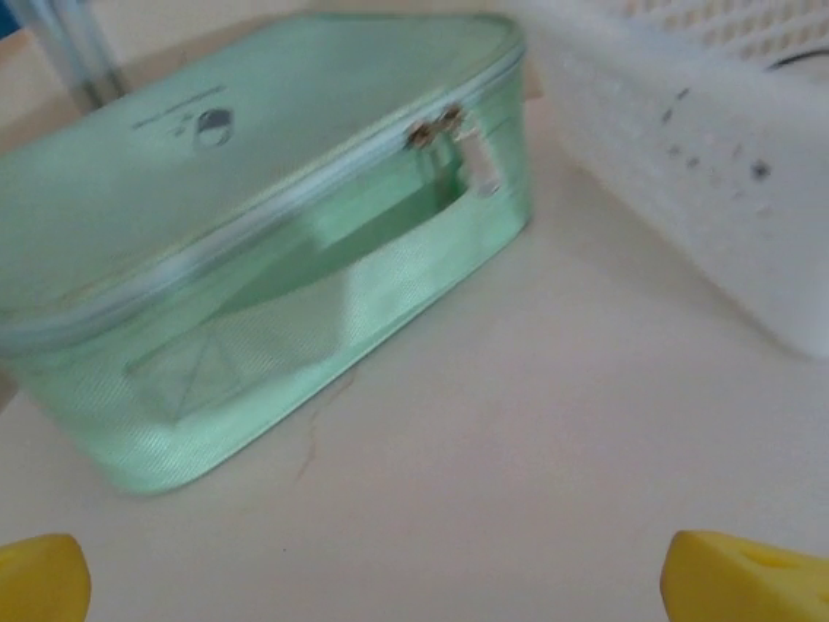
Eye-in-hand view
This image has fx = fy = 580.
**Question:** Edge to edge, how wide is the green pouch near (175, 266)? In centimeters, please.
**Answer:** 21.0 cm or so.

**Question:** Report the depth value at the white perforated plastic basket near (691, 102). In centimeters, please.
**Answer:** Close to 15.5 cm.

**Question:** The green pouch near (175, 266) from the white perforated plastic basket near (691, 102), distance? In centimeters, please.
**Answer:** Close to 15.3 cm.

